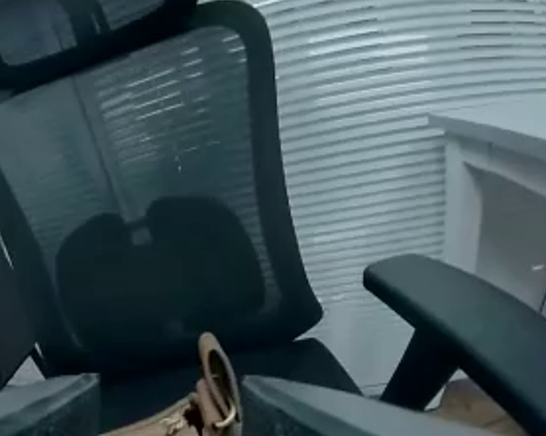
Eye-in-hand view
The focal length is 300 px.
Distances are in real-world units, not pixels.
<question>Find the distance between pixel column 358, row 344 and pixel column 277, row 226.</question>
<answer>About 45.1 cm apart.</answer>
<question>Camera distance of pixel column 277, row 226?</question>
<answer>About 43.3 cm from the camera.</answer>
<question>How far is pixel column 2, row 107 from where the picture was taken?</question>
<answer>About 32.0 cm from the camera.</answer>
